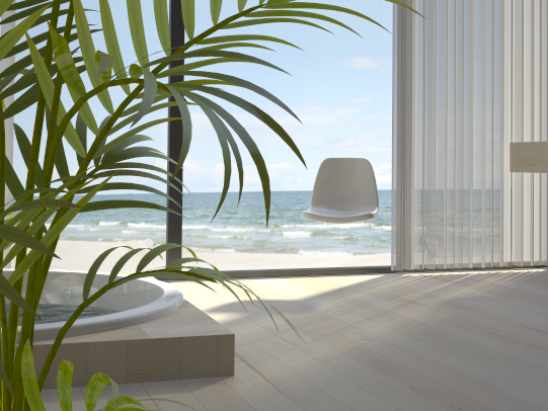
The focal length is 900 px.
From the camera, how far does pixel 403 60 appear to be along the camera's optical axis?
16.7 ft

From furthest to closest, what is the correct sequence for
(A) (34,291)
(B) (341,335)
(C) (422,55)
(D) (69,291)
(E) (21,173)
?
(E) (21,173), (C) (422,55), (D) (69,291), (B) (341,335), (A) (34,291)

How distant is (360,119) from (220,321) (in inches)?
476

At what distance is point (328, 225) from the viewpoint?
15.5 metres

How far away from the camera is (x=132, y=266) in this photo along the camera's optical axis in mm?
15105

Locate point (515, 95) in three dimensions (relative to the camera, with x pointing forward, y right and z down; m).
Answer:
(5.39, 1.47, -0.67)

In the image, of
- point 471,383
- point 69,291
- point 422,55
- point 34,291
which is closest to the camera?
point 34,291

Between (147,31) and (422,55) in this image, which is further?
(147,31)

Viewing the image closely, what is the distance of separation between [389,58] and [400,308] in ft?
39.0

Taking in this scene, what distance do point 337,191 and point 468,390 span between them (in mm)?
2353

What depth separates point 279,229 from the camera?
50.7 ft

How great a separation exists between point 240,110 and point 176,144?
10.5 m

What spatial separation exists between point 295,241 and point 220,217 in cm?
136

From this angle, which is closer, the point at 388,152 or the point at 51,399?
the point at 51,399

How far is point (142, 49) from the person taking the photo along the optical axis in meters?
1.08

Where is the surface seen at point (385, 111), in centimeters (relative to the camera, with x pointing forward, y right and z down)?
(1545, 194, -163)

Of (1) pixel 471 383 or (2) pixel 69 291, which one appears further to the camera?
(2) pixel 69 291

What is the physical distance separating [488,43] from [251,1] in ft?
34.1

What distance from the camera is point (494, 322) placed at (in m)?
3.66

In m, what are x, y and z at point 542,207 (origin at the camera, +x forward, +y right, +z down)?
(5.46, 1.64, 0.01)

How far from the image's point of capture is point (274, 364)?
9.45 feet

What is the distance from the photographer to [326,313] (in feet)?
12.7

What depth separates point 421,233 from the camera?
17.0 feet
